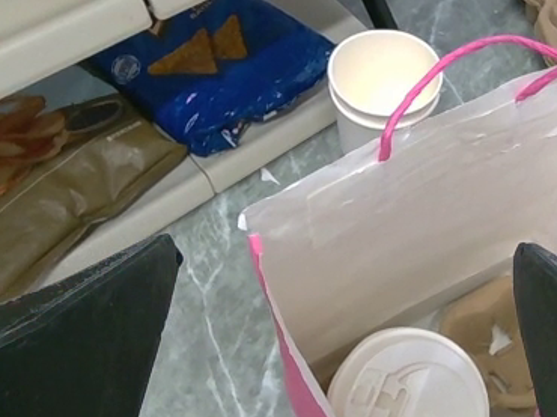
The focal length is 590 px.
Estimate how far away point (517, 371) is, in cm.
45.9
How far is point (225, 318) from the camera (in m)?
0.475
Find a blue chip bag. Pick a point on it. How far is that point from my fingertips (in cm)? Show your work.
Where the fingertips would meet: pixel (341, 254), depth ≈ 14.9 cm
Blue chip bag: pixel (219, 66), depth ≈ 53.6 cm
Ahead = object depth - fingertip depth = 53.6 - 14.9 = 38.7 cm
Right of the fingertips ≈ -12.7 cm
Down from the fingertips ≈ -12.4 cm
Total distance = sqrt(ahead^2 + right^2 + down^2) = sqrt(38.7^2 + (-12.7)^2 + (-12.4)^2) = 42.6 cm
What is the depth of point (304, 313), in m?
0.324
